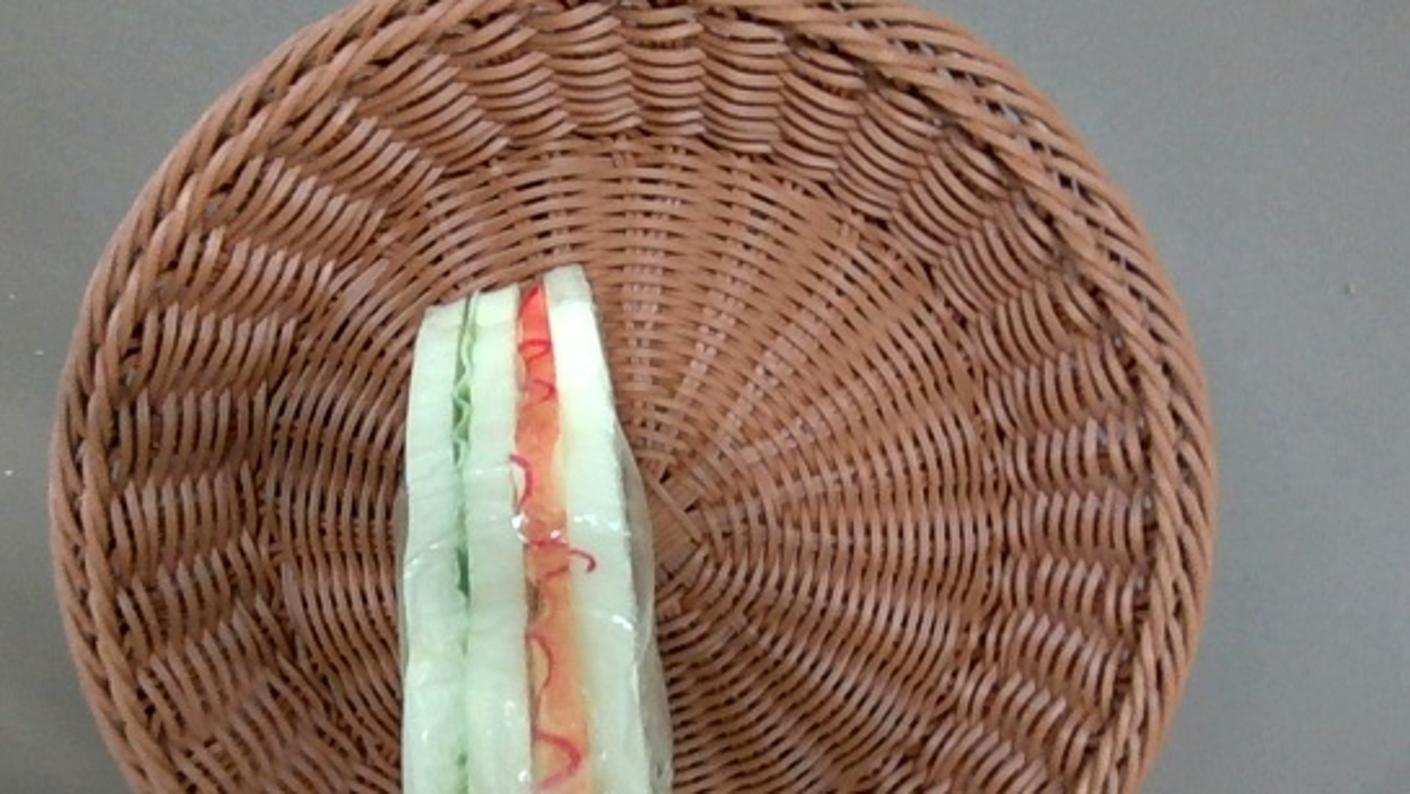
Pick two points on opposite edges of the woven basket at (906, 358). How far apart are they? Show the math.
Actual span ≈ 28.8 cm
Edges: (53, 500), (1212, 500)
Apparent span = 1212 - 53 = 1159 px
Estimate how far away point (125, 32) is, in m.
0.278
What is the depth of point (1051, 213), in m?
0.231
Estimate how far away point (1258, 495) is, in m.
0.304
